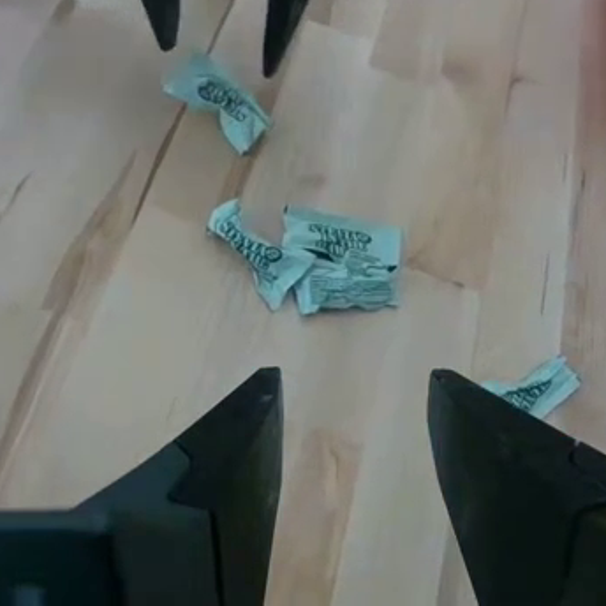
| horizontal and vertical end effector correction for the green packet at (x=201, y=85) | left 6.7 centimeters and up 5.6 centimeters |
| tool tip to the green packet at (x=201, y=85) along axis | 22.9 centimeters |
